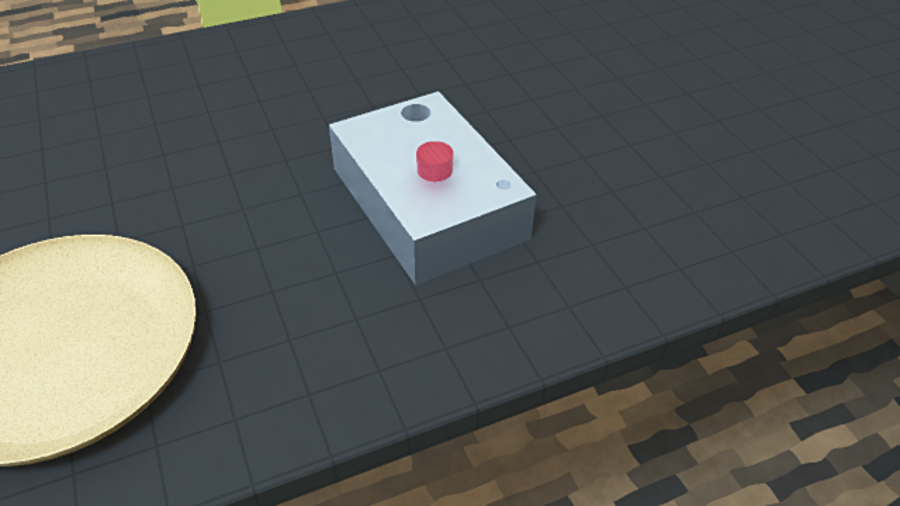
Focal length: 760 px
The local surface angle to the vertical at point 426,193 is 90°.
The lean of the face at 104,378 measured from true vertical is 90°.
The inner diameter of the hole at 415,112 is 3.1 cm.
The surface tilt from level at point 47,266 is 34°.
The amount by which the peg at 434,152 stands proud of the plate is 2.1 cm.
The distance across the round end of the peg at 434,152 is 3.4 cm.
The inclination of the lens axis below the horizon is 46°.
